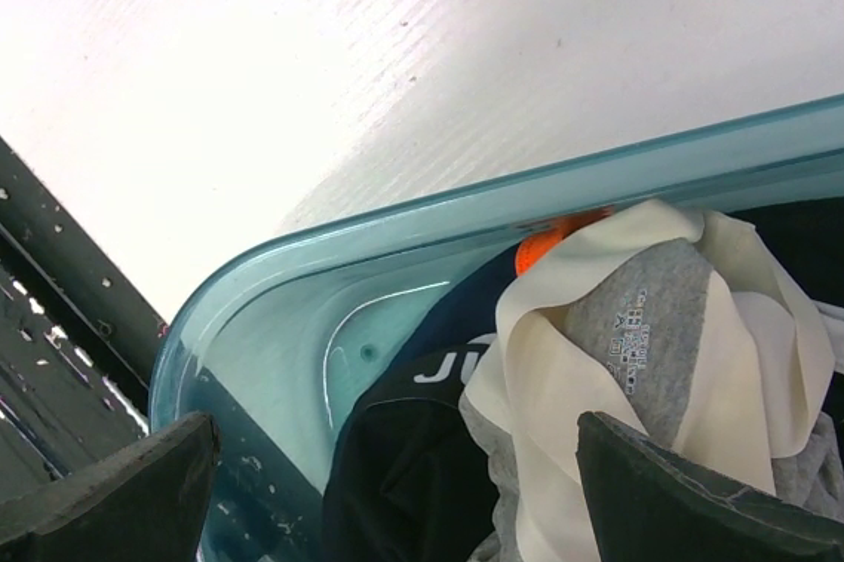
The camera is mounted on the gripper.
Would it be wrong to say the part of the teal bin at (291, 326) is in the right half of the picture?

yes

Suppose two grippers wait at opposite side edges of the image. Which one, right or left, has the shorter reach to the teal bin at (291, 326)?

left

